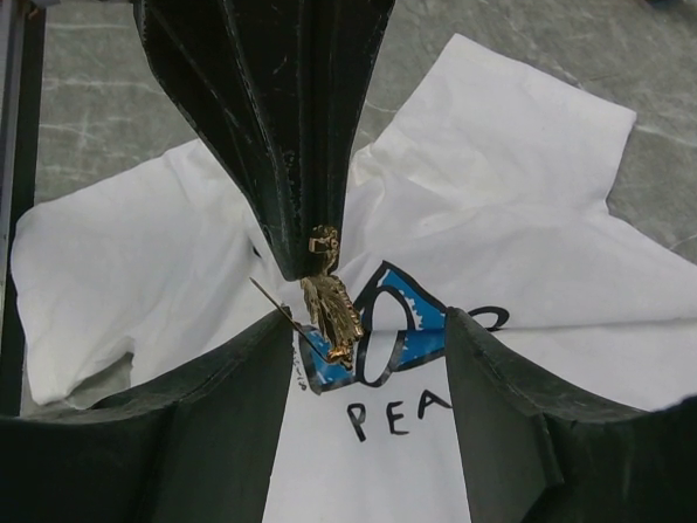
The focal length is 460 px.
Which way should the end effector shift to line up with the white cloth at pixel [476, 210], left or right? Easy: right.
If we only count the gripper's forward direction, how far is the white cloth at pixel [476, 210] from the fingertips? It's 7.2 inches.
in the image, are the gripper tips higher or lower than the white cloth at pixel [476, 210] In the image, the gripper tips appear lower than the white cloth at pixel [476, 210].
